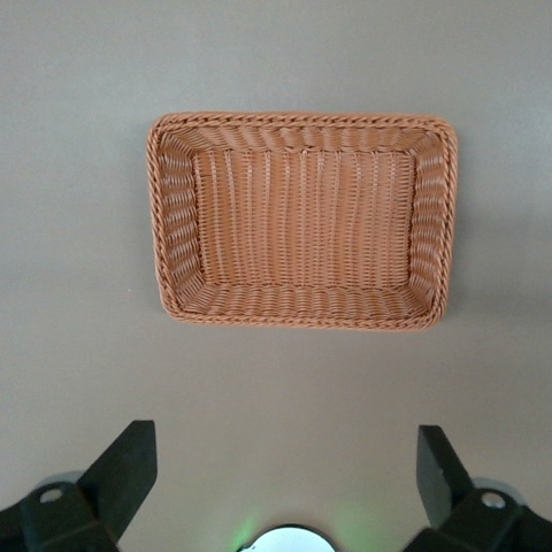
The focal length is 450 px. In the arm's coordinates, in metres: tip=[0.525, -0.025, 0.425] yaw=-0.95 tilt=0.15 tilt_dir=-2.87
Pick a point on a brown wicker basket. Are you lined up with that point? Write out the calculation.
Brown wicker basket: at (297, 219)
Going straight down, the gripper lands at: (323, 255)
Error right in the image ≈ -0.032 m
Error up in the image ≈ 0.048 m
Image right, in the arm's axes = (cos(yaw), sin(yaw)) = (cos(-0.95), sin(-0.95)) = (0.582, -0.813)
Image up, in the arm's axes = (-sin(yaw), cos(yaw)) = (0.813, 0.582)
Move = error right × image right + error up × image up = -0.032 × (0.582, -0.813) + 0.048 × (0.813, 0.582) = (0.020, 0.054) m
Target = tip + move = (0.525, -0.025) + (0.020, 0.054) = (0.545, 0.029) m
Length of the move = √(0.020² + 0.054²) = 0.058 m
Lined up (within 0.02 m)? 0.058 ≥ 0.02, so no
